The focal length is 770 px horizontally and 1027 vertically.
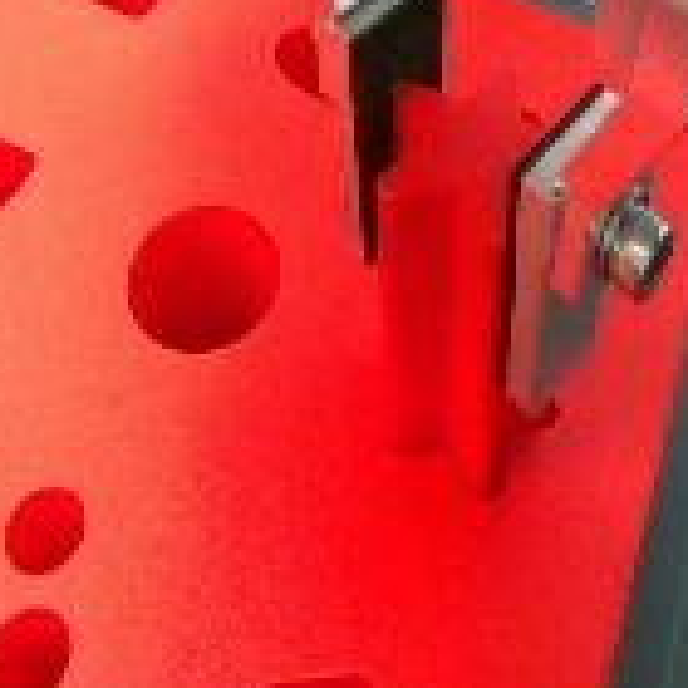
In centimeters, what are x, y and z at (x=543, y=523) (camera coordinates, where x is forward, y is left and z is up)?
(15.1, -4.1, -2.7)

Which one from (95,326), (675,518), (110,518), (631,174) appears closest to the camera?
(631,174)

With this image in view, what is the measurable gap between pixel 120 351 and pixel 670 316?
127 millimetres

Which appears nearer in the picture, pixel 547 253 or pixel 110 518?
pixel 547 253

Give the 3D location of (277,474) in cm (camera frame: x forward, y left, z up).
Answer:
(15.9, 1.3, -2.0)

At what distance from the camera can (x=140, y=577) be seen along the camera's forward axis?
149 millimetres

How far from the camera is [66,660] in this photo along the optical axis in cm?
15.2

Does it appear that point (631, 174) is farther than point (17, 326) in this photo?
No

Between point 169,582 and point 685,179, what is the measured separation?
0.494 feet

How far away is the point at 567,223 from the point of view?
106 millimetres

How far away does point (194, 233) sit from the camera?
20.1cm

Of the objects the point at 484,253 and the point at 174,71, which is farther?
the point at 174,71

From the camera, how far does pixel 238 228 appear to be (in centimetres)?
20.0

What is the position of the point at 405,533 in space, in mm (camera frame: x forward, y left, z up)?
(151, -12, -28)

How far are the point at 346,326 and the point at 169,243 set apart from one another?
51mm

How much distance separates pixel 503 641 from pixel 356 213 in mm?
66

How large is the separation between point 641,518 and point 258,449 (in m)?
0.080

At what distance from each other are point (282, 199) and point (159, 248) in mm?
32

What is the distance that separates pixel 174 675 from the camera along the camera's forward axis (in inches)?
5.47

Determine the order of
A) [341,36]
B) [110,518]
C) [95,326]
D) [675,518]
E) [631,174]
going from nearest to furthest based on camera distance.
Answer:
1. [631,174]
2. [341,36]
3. [110,518]
4. [95,326]
5. [675,518]

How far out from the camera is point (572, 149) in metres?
0.110

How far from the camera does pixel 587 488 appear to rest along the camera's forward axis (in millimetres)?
155

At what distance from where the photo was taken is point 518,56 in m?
0.227
